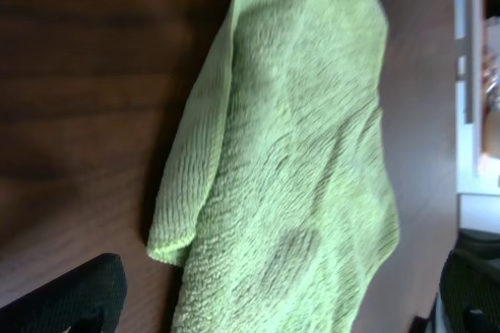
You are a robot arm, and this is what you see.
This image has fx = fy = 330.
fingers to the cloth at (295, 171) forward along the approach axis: 12 cm
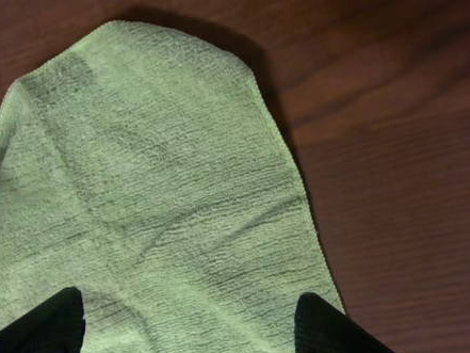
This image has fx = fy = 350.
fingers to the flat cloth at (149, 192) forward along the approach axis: 15 cm
